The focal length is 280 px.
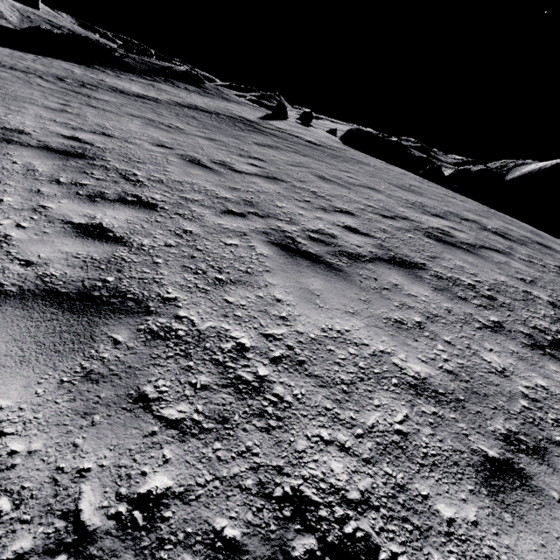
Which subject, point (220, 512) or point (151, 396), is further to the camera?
point (151, 396)

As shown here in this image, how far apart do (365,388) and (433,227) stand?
20.5ft

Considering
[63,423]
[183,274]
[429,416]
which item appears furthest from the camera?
[183,274]

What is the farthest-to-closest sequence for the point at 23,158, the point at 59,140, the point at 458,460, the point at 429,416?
the point at 59,140
the point at 23,158
the point at 429,416
the point at 458,460

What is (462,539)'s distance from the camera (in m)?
1.43

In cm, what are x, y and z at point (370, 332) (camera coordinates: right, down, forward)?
(88, 51, 272)

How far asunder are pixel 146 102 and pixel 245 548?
17.1 metres

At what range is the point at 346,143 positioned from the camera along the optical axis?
2614 centimetres

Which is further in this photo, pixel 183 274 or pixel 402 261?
pixel 402 261

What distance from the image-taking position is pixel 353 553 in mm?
1266

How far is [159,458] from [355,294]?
251 centimetres

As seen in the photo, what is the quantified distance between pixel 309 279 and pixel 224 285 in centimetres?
105

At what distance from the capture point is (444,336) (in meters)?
3.01

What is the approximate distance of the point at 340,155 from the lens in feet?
49.6

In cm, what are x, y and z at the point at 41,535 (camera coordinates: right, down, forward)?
(-91, 97, 106)

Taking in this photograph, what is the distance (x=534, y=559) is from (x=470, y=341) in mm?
1949

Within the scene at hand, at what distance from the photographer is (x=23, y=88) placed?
8617 mm

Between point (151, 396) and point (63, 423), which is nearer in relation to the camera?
point (63, 423)

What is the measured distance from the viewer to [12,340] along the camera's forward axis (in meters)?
1.69

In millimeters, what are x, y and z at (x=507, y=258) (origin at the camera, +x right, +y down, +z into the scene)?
(5192, -490, 6402)

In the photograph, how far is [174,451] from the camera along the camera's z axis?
142cm

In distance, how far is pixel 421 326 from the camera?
3059 millimetres

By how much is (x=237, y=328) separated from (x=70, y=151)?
16.2 ft
